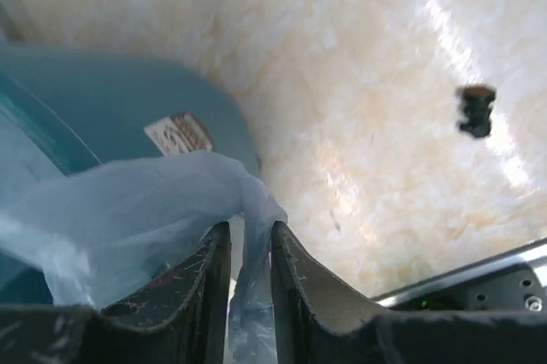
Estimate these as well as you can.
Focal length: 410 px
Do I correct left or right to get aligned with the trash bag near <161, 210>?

Going by the photo, left.

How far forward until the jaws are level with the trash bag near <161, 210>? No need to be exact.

7mm more.

